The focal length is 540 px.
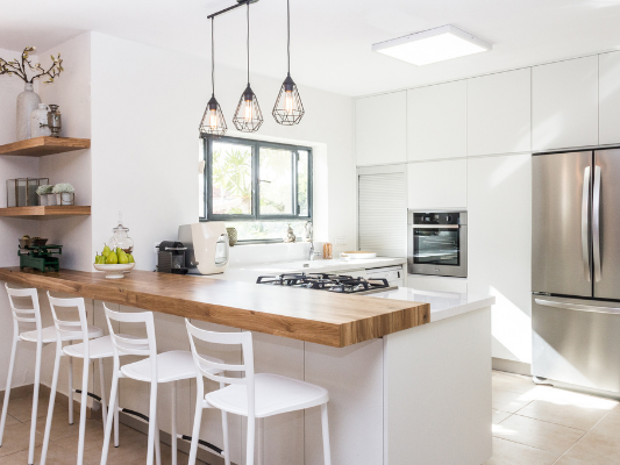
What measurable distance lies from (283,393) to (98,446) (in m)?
1.65

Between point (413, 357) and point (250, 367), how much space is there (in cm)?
72

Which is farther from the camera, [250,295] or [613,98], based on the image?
[613,98]

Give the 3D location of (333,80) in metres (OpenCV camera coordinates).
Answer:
(0.20, -1.32, 4.73)

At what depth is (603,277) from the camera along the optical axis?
383 cm

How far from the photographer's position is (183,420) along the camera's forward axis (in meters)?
2.92

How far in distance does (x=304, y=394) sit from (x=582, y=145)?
10.3ft

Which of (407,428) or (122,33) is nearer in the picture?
(407,428)

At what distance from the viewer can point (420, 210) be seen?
4.97 m

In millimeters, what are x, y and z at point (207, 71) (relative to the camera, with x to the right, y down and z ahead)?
(-776, -1222, 4122)

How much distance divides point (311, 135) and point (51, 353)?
280 cm

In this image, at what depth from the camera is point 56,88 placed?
3802 millimetres

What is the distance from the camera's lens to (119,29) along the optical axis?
11.3 feet

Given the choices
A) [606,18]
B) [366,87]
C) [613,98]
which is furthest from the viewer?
[366,87]

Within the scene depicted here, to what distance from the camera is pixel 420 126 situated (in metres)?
4.92

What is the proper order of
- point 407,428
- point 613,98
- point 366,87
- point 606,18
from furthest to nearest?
point 366,87 → point 613,98 → point 606,18 → point 407,428

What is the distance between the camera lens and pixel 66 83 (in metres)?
3.68

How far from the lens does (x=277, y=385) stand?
2098 mm

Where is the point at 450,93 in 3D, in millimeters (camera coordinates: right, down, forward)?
(1215, -1200, 4724)

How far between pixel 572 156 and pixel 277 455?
2951 millimetres

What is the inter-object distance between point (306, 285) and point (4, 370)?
2419 millimetres

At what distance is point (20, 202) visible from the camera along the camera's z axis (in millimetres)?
3695

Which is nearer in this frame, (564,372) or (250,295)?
(250,295)
